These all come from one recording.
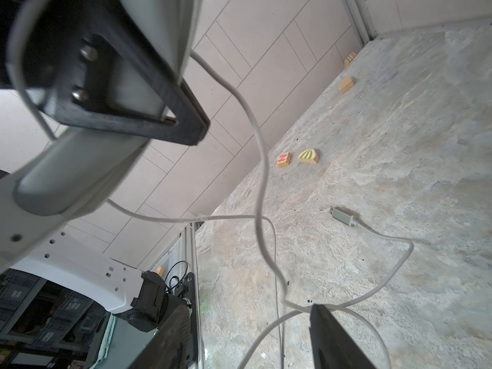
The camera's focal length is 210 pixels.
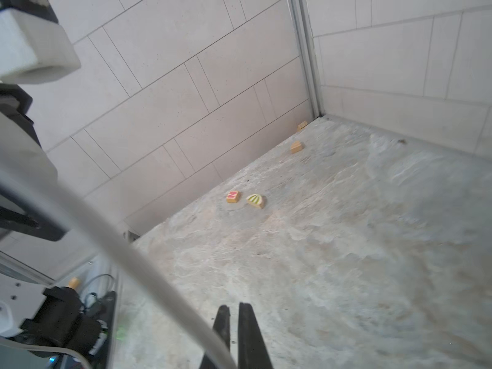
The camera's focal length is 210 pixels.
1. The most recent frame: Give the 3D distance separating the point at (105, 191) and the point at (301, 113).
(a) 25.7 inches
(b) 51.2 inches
(a) 25.7 inches
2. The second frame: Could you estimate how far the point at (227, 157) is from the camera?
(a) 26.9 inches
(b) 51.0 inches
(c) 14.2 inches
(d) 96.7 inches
(a) 26.9 inches
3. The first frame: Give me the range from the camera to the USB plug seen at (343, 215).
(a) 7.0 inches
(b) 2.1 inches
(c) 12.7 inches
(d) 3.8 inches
(c) 12.7 inches
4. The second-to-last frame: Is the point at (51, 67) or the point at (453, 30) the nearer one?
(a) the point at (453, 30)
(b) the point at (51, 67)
(b) the point at (51, 67)
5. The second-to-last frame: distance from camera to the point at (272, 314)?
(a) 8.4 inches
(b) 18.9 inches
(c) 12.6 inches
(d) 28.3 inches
(c) 12.6 inches
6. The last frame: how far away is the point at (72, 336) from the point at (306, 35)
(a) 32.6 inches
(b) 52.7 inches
(a) 32.6 inches
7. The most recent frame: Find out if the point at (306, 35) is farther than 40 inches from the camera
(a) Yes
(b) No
(b) No
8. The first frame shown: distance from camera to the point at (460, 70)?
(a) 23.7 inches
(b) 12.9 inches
(b) 12.9 inches
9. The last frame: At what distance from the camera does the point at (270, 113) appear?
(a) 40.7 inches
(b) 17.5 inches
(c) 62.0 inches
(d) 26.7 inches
(d) 26.7 inches
